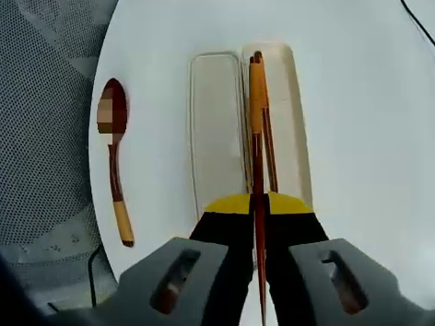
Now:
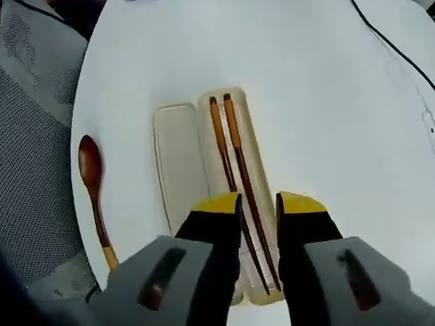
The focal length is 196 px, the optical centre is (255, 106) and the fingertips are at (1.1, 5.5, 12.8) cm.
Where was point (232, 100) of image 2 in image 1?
[277, 56]
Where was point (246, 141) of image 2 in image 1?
[288, 100]
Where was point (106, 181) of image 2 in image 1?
[129, 129]
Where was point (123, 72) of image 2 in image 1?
[160, 17]
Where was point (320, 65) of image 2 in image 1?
[363, 40]
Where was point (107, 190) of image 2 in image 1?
[128, 139]
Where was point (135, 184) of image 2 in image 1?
[162, 134]
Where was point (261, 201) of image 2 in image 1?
[296, 166]
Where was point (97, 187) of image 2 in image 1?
[118, 133]
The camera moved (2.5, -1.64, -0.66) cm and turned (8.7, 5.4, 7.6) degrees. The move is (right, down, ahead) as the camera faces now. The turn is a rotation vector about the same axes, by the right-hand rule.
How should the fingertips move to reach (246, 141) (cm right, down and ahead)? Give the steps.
Match in image 1: (288, 100)
Lens distortion: small
Without the rotation = (288, 100) rotated by (-8.7, -5.4, -7.6) degrees = (270, 127)
Shift in x = 270 − 246 = 24 px
Pixels from centre = 270 − 255 = 15 px
Depth = (focal length × move right − pixels from centre × move ahead) ÷ shift = (196 × 2.5 − 15 × (-0.66)) ÷ 24 = (490 − (-9.9)) ÷ 24 = 499.9 ÷ 24 = 20.8 cm
Right of the camera = (x − centre x) × depth ÷ focal length = (246 − 255) × 20.8 ÷ 196 = -1.0 cm
Down from the camera = (y − centre y) × depth ÷ focal length = (141 − 106) × 20.8 ÷ 196 = 3.7 cm
From the fingertips = (right, down, depth) − fingertips = (-1.0, 3.7, 20.8) − (1.1, 5.5, 12.8) = (-2.1, -1.8, 8.0) cm
Would closing now pinch that exact spot? no
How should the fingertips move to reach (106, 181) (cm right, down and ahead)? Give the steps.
Match in image 1: (129, 129)
Lens distortion: too large to triangulate
Estimated depth ≈ 16.2 cm
Right of the camera ≈ -16.9 cm
Down from the camera ≈ 8.6 cm
From the fingertips = (right, down, depth) − fingertips = (-16.9, 8.6, 16.2) − (1.1, 5.5, 12.8) = (-18.0, 3.1, 3.4) cm
Would closing now pinch that exact spot? no
